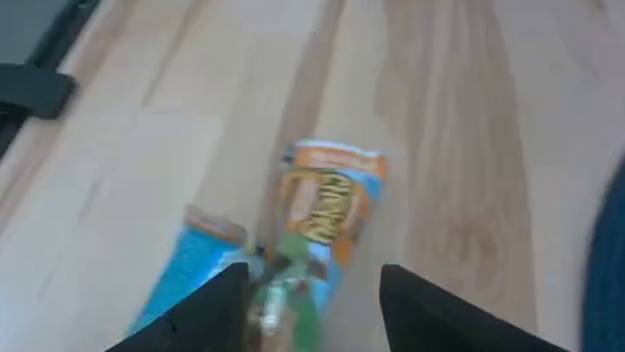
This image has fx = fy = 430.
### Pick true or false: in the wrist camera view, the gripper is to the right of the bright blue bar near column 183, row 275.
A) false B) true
B)

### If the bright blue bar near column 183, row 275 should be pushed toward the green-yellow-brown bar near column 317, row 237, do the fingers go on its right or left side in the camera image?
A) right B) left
B)

